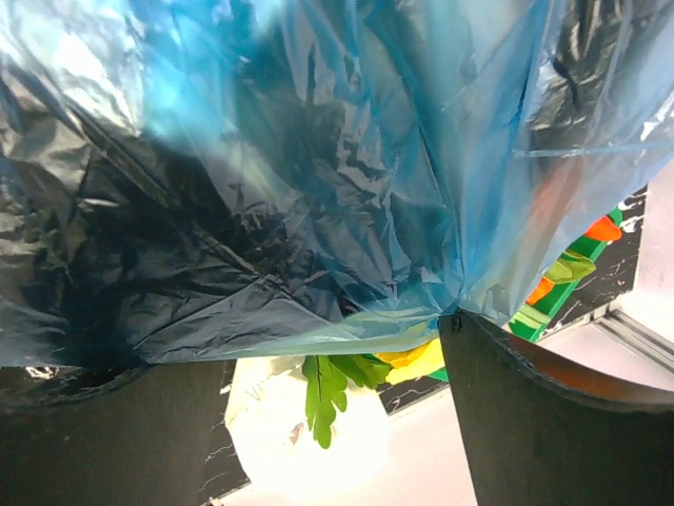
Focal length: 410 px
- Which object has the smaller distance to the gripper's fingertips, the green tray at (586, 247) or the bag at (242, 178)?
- The bag
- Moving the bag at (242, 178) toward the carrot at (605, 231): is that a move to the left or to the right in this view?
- Right
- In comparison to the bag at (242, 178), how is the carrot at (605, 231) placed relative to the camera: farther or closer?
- Farther
